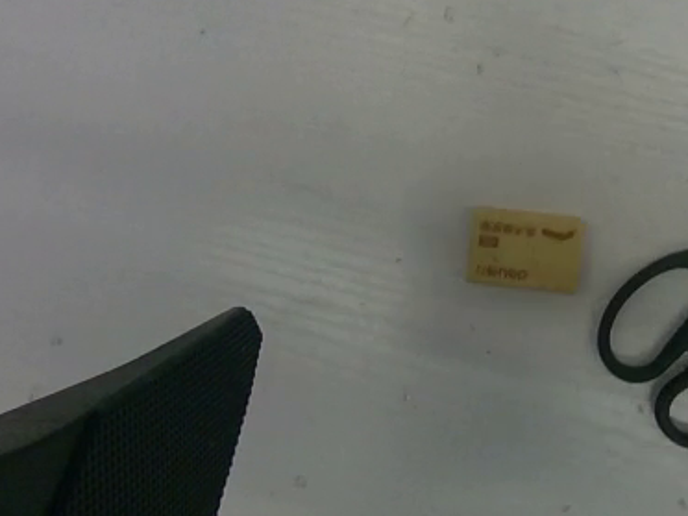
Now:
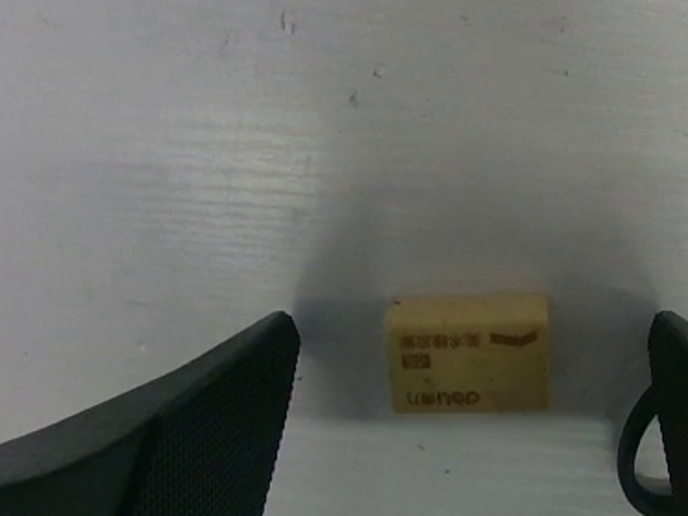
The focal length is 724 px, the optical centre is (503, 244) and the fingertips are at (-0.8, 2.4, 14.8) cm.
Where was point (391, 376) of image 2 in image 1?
[469, 251]
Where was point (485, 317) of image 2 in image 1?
[540, 219]
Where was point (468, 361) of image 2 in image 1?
[524, 247]
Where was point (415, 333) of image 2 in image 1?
[491, 220]
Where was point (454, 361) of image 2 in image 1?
[514, 245]
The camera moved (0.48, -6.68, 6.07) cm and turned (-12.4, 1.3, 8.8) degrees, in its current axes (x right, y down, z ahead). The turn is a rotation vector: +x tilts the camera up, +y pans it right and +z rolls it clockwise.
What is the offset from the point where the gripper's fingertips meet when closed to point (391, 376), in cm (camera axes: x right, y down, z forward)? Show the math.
Match in image 1: (469, 251)
Lens distortion: small
Corrected for the turn = (469, 251) rotated by (12.4, -1.3, -8.8) degrees = (441, 99)
Disparity in y = 99 − 376 = -277 px
Pixels from centre = 99 − 244 = -145 px
Depth = (focal length × move down − pixels from centre × move ahead) ÷ disparity = (724 × (-6.68) − (-145) × 6.07) ÷ (-277) = (-4836.32 − (-880.15)) ÷ (-277) = -3956.17 ÷ (-277) = 14.3 cm
Right of the camera = (x − centre x) × depth ÷ focal length = (391 − 503) × 14.3 ÷ 724 = -2.2 cm
Down from the camera = (y − centre y) × depth ÷ focal length = (376 − 244) × 14.3 ÷ 724 = 2.6 cm
Offset = (right, down, depth) − fingertips = (-2.2, 2.6, 14.3) − (-0.8, 2.4, 14.8) = (-1.4, 0.2, -0.5) cm
Between the fingers? yes
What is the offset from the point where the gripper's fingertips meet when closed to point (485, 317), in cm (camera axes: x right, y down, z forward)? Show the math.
Match in image 1: (540, 219)
Lens distortion: small
Corrected for the turn = (540, 219) rotated by (12.4, -1.3, -8.8) degrees = (508, 55)
Disparity in y = 55 − 317 = -262 px
Pixels from centre = 55 − 244 = -189 px
Depth = (focal length × move down − pixels from centre × move ahead) ÷ disparity = (724 × (-6.68) − (-189) × 6.07) ÷ (-262) = (-4836.32 − (-1147.23)) ÷ (-262) = -3689.09 ÷ (-262) = 14.1 cm
Right of the camera = (x − centre x) × depth ÷ focal length = (485 − 503) × 14.1 ÷ 724 = -0.4 cm
Down from the camera = (y − centre y) × depth ÷ focal length = (317 − 244) × 14.1 ÷ 724 = 1.4 cm
Offset = (right, down, depth) − fingertips = (-0.4, 1.4, 14.1) − (-0.8, 2.4, 14.8) = (0.4, -1.0, -0.7) cm
Between the fingers? maybe
